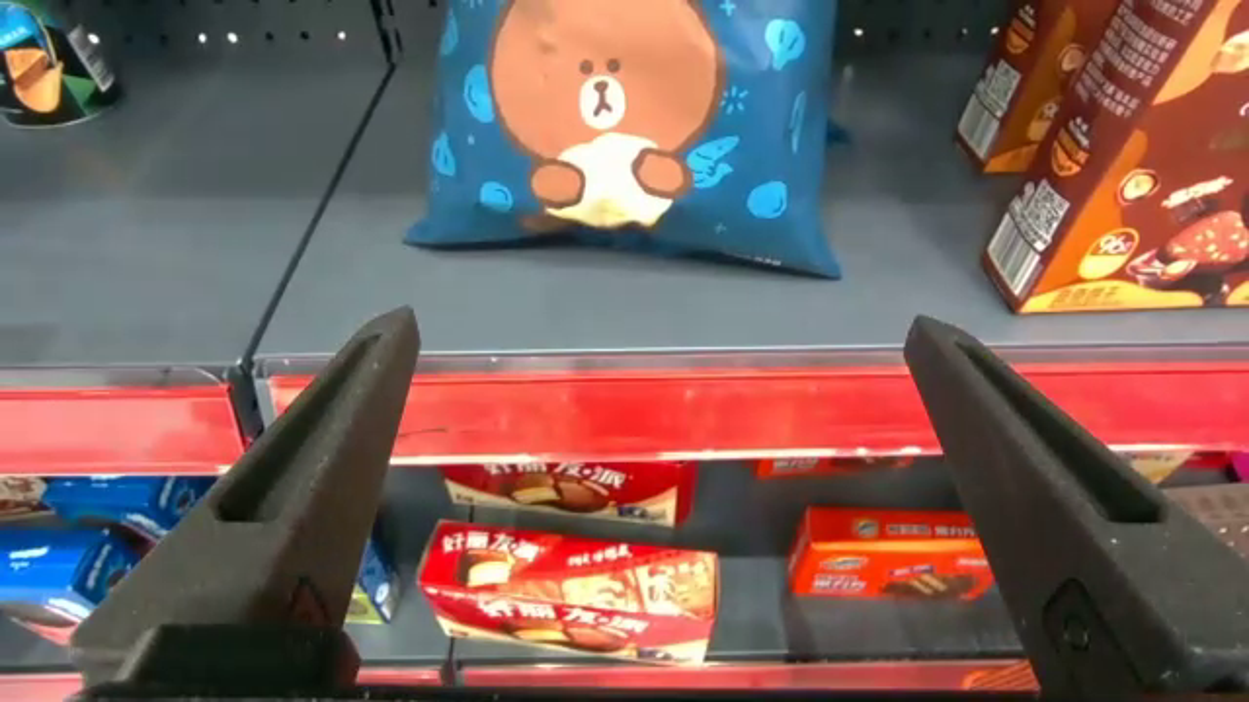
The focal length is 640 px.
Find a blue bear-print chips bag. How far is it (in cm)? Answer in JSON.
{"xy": [631, 119], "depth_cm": 24.7}
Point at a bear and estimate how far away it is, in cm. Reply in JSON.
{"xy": [605, 65], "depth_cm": 23.7}
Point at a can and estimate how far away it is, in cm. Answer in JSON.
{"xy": [59, 80], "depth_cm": 38.4}
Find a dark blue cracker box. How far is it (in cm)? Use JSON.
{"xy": [63, 572], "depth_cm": 50.3}
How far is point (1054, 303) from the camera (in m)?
0.275
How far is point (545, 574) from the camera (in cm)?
51.7
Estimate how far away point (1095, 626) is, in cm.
7.4
